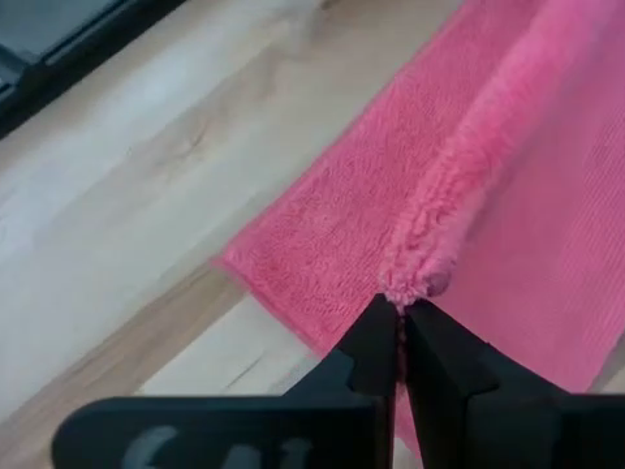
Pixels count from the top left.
Of the two, the surface at [42, 73] and the surface at [434, 401], which one is farther back?
1) the surface at [434, 401]
2) the surface at [42, 73]
Answer: 2
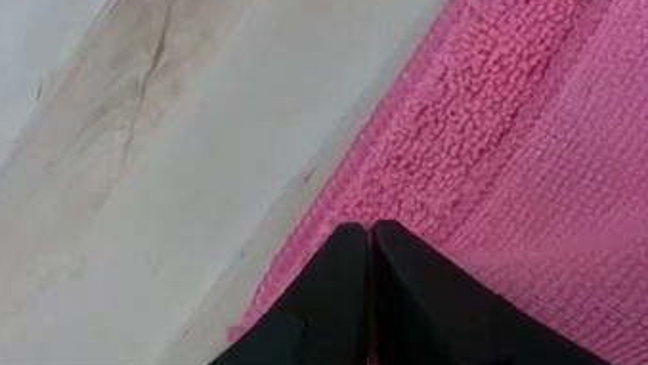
Of the two, the surface at [90, 69] and the surface at [490, 331], which one is farther back?
1) the surface at [490, 331]
2) the surface at [90, 69]
Answer: 2
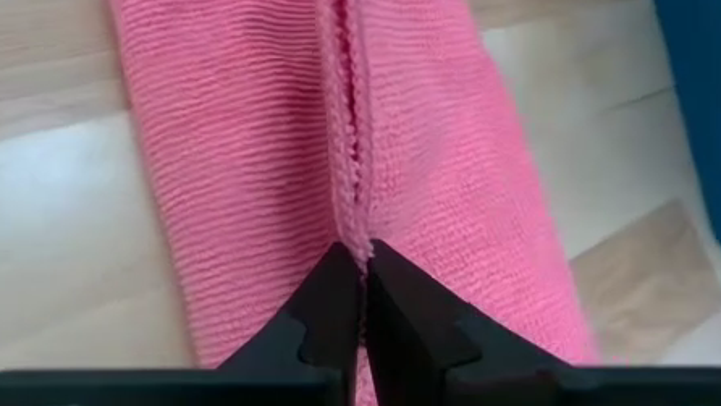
Of the two, the surface at [322, 296] and the surface at [683, 317], which one is farther back?
1) the surface at [683, 317]
2) the surface at [322, 296]
Answer: 1
